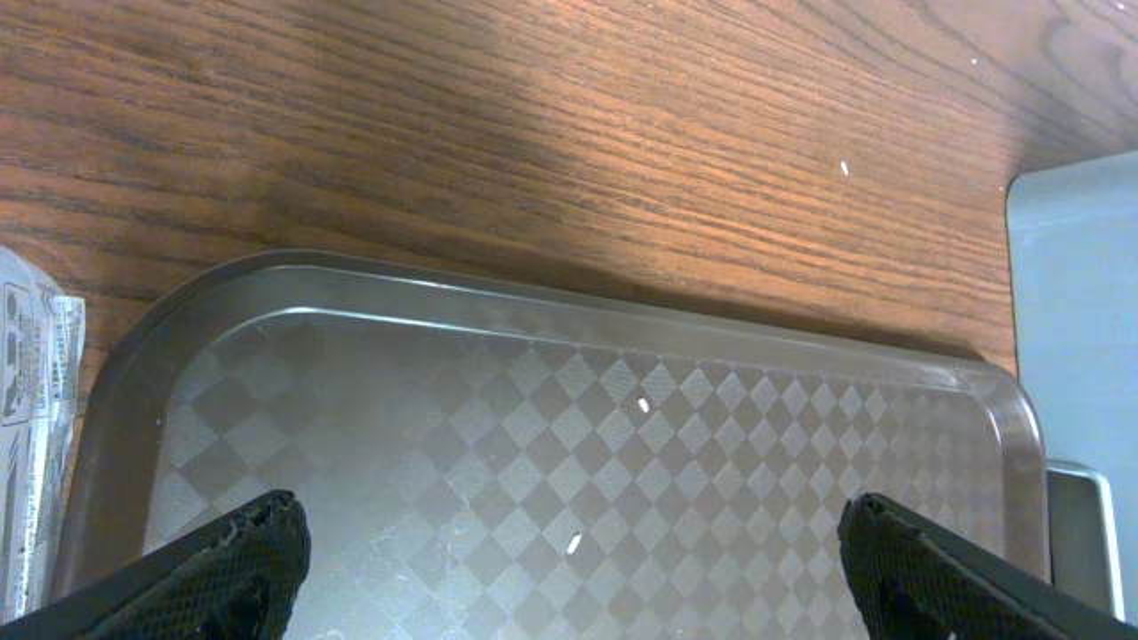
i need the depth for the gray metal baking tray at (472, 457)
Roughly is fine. 0.19 m
